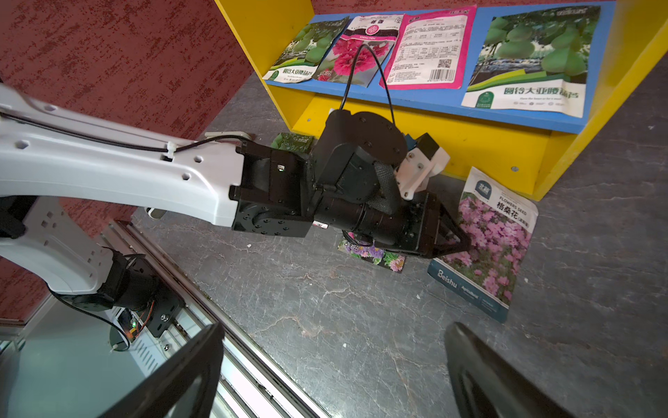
left/right distance from the fingertips to the pink-flower seed bag at column 492, row 246
(in millimeters) No need to be exact.
Answer: Right: 230 millimeters.
How deep is the pink-flower seed bag at column 492, row 246 relative to the fingertips, in the gripper's pointing direction? (in millimeters) No need to be exact.
Answer: Approximately 213 millimeters.
